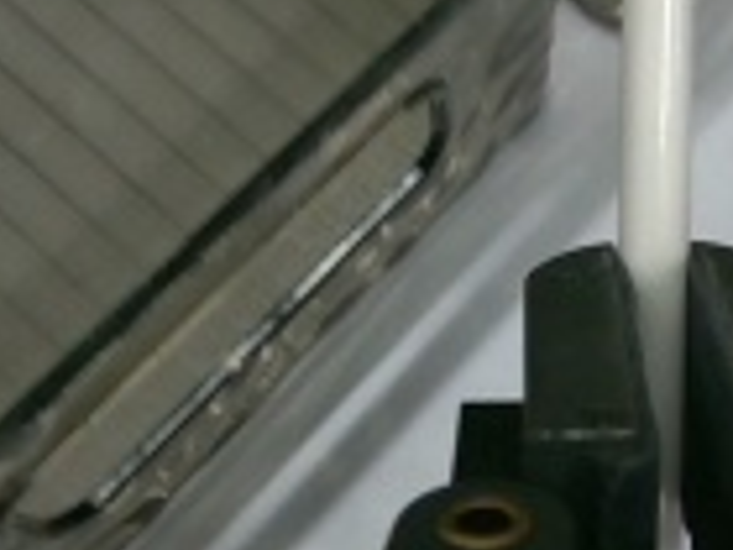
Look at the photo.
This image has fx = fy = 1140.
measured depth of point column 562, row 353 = 7.9 centimeters
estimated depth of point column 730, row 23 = 22.5 centimeters
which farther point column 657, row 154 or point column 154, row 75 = point column 154, row 75
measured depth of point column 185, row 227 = 22.4 centimeters
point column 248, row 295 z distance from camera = 16.7 centimeters
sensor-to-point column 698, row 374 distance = 8.4 centimeters
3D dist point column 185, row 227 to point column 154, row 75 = 3.2 centimeters
